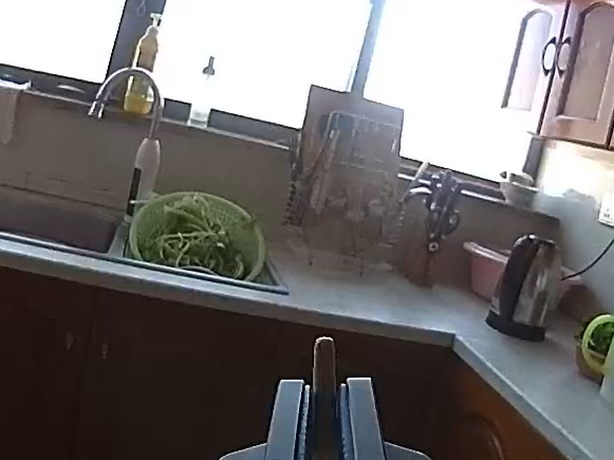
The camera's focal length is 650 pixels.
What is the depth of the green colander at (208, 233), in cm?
145.9
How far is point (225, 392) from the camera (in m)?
1.236
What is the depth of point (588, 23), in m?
1.474
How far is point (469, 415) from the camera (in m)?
1.179
